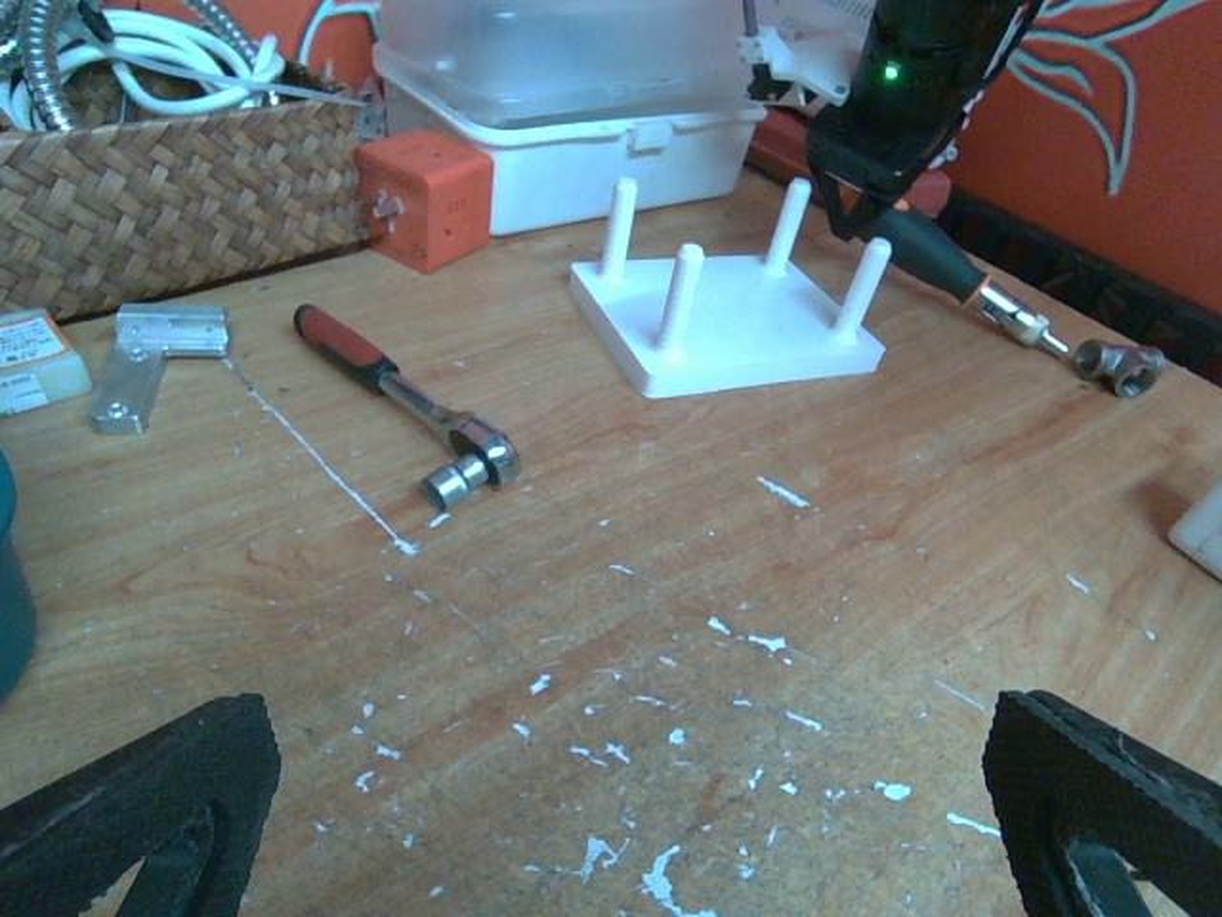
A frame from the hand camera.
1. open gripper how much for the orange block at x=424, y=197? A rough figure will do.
8cm.
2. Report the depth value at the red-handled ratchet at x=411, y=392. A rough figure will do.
34cm.
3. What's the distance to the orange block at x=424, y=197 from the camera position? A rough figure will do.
41cm.
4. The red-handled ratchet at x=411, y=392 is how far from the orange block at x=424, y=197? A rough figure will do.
14cm.
